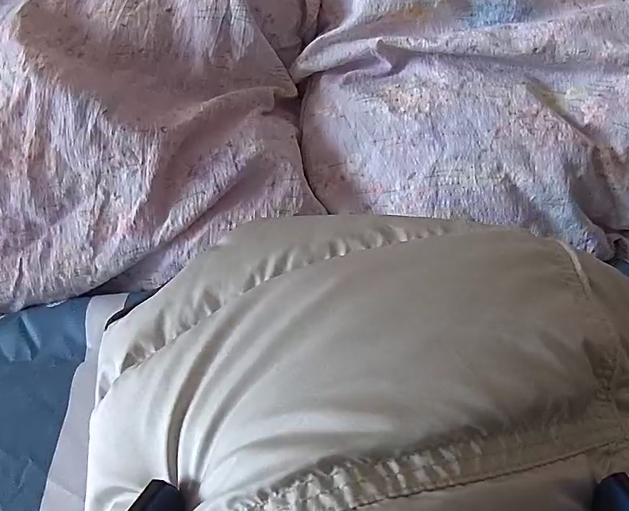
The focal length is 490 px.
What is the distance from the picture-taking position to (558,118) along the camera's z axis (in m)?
0.279

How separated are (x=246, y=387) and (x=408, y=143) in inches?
8.66

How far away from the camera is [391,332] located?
4.30 inches

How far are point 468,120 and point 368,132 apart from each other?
2.46 inches

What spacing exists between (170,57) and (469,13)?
200 millimetres

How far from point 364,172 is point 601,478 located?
24.0 centimetres

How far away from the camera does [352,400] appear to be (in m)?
0.099

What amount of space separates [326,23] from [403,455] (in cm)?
32.7

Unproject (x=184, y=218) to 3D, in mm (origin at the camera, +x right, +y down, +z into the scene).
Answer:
(-77, -23, 283)

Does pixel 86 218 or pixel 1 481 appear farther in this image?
pixel 86 218

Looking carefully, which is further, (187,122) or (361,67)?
(361,67)

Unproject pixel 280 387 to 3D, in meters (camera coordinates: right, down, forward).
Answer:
(-0.008, 0.029, 0.107)

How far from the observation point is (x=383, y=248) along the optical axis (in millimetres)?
133

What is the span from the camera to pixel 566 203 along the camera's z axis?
0.285 meters

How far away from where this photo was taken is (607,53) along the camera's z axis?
0.263m

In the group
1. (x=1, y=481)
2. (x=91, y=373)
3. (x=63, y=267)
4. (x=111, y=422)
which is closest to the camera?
(x=111, y=422)

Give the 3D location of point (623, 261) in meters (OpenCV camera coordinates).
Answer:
(0.236, -0.004, 0.325)

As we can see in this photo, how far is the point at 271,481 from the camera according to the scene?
93 mm

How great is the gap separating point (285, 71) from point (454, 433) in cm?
29.7

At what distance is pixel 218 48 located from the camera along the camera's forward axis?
0.306 meters

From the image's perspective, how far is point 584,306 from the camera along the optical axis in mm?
119

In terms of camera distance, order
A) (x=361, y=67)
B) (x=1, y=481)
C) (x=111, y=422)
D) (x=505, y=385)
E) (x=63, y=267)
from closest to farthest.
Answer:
1. (x=505, y=385)
2. (x=111, y=422)
3. (x=1, y=481)
4. (x=63, y=267)
5. (x=361, y=67)
